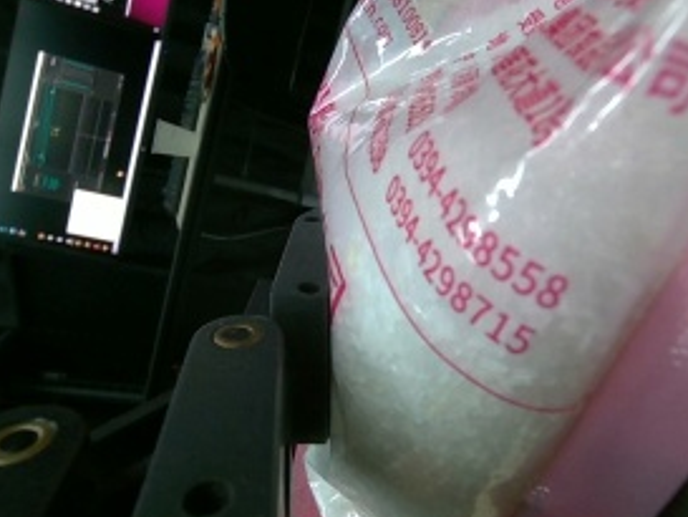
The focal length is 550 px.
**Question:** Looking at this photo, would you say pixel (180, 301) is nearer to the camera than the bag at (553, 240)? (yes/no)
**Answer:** No

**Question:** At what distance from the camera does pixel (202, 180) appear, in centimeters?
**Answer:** Roughly 115.3 centimeters from the viewpoint.

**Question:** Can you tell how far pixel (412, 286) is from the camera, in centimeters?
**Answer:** That's 7.0 centimeters.

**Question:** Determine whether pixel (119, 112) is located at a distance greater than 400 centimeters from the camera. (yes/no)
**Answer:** No

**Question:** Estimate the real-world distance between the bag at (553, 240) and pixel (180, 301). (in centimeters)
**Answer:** Roughly 112.8 centimeters in a straight line.

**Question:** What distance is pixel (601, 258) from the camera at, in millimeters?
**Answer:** The depth is 56 millimeters.

